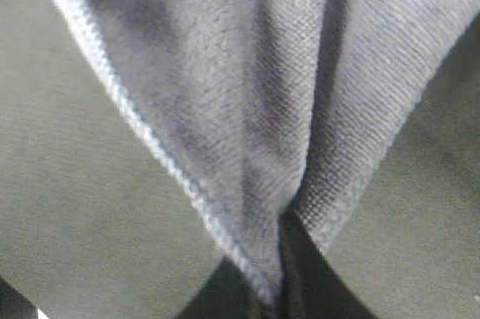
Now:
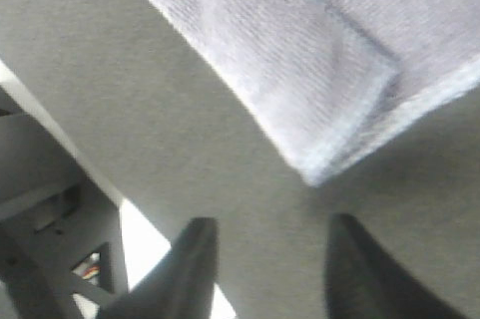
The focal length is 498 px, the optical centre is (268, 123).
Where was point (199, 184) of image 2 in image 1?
[75, 291]
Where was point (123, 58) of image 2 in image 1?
[22, 219]
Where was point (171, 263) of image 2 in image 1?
on the gripper
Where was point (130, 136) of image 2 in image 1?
[29, 264]
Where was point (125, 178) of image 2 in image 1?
[28, 292]
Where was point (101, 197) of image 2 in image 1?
[19, 299]
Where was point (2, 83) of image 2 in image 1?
out of view
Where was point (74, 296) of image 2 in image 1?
out of view
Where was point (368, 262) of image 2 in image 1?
on the gripper
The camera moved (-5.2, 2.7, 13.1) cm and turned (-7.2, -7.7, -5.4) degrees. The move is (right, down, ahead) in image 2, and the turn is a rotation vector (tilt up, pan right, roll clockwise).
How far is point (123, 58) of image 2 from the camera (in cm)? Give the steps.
Same point in image 1: (22, 219)
Lens distortion: small
Corrected for the turn = (22, 219) rotated by (7.2, 7.7, 5.4) degrees = (99, 133)
Parallax in y = 133 - 58 = 75 px
Pixels from centre = 133 - 123 = 10 px
Depth = (focal length * move down - pixels from centre * move ahead) / parallax = (498 * 2.7 - 10 * 13.1) / 75 = (1344.6 - 131) / 75 = 1213.6 / 75 = 16.2 cm
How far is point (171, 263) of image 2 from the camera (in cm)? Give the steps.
Same point in image 1: it moves with the camera, so can't triangulate
Depth by eye ≈ 9.2 cm
